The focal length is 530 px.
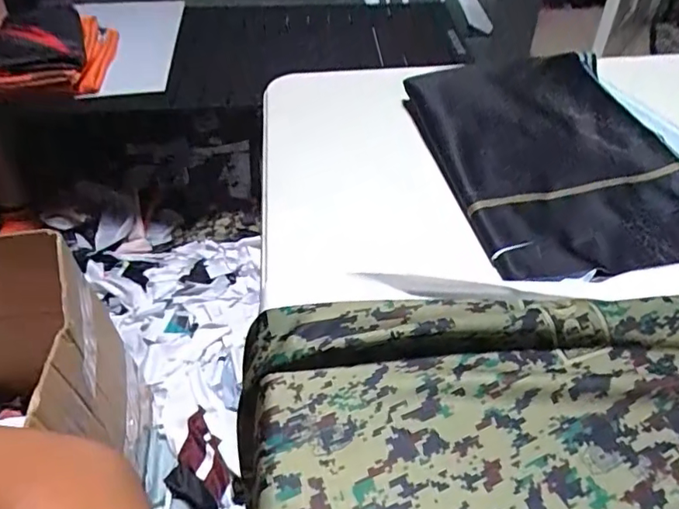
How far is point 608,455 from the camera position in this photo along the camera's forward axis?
270 millimetres

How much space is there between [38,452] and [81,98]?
1.177 meters

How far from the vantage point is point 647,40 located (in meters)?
2.400

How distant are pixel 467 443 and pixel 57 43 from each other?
1206mm

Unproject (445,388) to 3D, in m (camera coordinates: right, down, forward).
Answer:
(0.060, 0.076, 0.295)

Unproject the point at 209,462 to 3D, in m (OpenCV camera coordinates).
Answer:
(-0.241, 0.389, 1.005)

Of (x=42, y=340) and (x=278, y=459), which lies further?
(x=42, y=340)

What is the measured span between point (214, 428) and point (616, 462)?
0.889 meters

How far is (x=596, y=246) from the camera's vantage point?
37.2 cm

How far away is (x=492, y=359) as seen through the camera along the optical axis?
1.026 ft

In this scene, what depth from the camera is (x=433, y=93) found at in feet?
1.568

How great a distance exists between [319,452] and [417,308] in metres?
0.103

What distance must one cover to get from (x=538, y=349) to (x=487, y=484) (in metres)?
0.094

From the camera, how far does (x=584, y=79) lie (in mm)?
504

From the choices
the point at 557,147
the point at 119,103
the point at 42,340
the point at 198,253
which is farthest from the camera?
the point at 198,253

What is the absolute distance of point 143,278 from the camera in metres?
1.333

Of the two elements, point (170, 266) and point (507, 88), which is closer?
point (507, 88)

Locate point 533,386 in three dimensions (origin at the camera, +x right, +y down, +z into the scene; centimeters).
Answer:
(11.0, 7.5, 29.0)

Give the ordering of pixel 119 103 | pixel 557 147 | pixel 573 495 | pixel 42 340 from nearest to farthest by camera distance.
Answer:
1. pixel 573 495
2. pixel 557 147
3. pixel 42 340
4. pixel 119 103

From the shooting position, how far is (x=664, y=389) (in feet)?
0.927

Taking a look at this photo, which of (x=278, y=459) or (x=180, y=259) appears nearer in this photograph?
(x=278, y=459)

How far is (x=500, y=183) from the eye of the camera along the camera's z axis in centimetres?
41.2

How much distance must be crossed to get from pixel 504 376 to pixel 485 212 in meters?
0.142
